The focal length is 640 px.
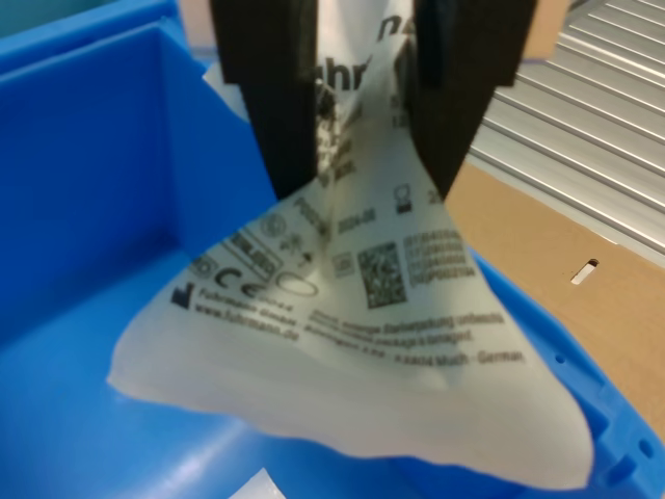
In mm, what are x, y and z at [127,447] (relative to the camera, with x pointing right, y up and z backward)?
(-87, -84, -271)

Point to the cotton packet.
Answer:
(353, 342)

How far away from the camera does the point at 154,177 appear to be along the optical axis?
30.0 centimetres

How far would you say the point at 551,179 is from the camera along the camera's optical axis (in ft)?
1.469

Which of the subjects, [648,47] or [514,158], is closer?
[514,158]

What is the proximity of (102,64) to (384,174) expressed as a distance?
17.1 cm

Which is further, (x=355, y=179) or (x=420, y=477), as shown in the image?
(x=420, y=477)

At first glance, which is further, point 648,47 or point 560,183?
point 648,47

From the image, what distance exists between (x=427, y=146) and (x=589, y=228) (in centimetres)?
34.3

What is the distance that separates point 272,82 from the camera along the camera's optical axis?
0.096 m

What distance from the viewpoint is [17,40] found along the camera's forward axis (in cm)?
21.3

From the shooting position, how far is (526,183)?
17.47 inches

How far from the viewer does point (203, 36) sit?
0.302 feet

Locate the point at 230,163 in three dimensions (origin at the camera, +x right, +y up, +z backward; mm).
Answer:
(-43, 35, -263)

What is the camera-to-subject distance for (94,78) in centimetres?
23.7

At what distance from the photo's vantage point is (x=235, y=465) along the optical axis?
269mm

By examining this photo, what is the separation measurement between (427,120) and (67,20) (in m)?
0.175
